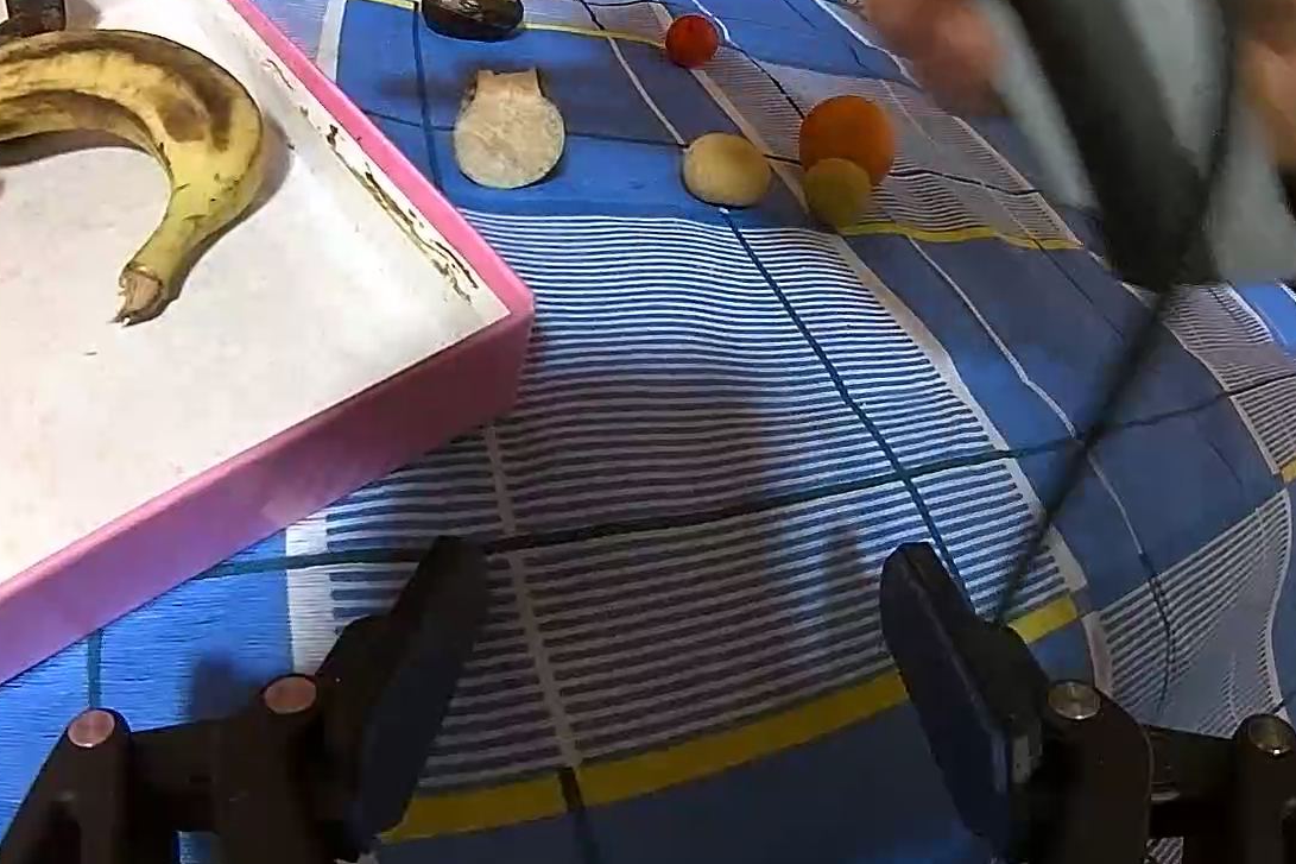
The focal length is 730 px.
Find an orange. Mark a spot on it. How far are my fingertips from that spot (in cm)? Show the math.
Where the fingertips would meet: at (678, 546), depth ≈ 13.1 cm
Orange: at (847, 125), depth ≈ 26.1 cm
Forward = object depth − fingertip depth = 26.1 − 13.1 = 13.0 cm
Right of the fingertips ≈ 6.4 cm
Down from the fingertips ≈ -12.2 cm
Total distance = √(forward² + right² + down²) = √(13.0² + 6.4² + (-12.2)²) = 18.9 cm
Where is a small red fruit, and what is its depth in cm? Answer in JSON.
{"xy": [688, 39], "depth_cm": 32.3}
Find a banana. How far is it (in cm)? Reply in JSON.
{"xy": [134, 87], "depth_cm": 14.6}
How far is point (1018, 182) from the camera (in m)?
0.363
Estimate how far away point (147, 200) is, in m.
0.156
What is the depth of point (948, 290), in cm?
24.9
